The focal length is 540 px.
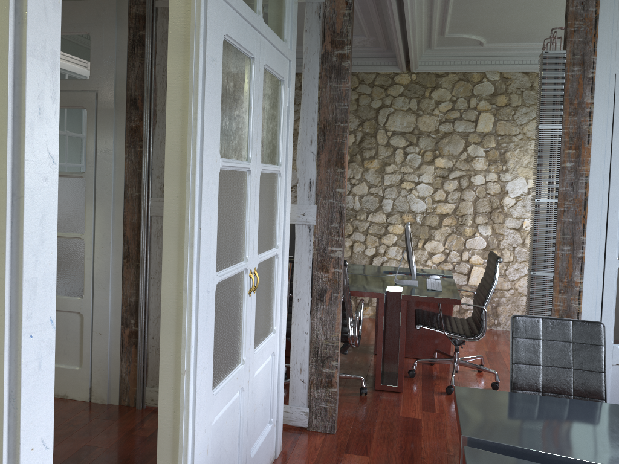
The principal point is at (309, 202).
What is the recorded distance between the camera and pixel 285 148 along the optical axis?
9.43ft

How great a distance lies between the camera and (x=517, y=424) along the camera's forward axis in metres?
2.01

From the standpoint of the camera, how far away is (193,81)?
1.76m

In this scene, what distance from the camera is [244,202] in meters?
2.30

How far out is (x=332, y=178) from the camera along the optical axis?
322cm

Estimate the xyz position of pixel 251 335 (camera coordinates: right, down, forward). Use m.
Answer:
(-0.26, 0.60, 2.42)

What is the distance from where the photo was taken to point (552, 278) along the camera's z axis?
2.91 m

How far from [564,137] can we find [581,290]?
2.70ft

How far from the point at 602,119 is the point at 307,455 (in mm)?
2437

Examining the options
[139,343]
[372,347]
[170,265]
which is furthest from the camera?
[372,347]

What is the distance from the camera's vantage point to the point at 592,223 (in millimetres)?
2855

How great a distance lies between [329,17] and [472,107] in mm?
3079

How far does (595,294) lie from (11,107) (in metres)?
2.88

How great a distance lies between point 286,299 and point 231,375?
2.68 feet

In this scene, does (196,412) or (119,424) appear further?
(119,424)

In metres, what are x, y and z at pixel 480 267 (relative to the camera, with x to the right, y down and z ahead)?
(1.86, 0.71, 5.82)

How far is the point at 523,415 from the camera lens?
209cm

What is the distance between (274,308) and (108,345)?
141 centimetres

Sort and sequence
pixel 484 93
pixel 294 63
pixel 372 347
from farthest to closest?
pixel 484 93, pixel 372 347, pixel 294 63

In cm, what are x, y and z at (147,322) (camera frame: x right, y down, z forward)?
(-106, 79, 352)

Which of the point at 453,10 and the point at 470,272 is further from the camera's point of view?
the point at 470,272

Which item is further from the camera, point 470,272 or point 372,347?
point 470,272

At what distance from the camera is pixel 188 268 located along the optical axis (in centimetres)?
178
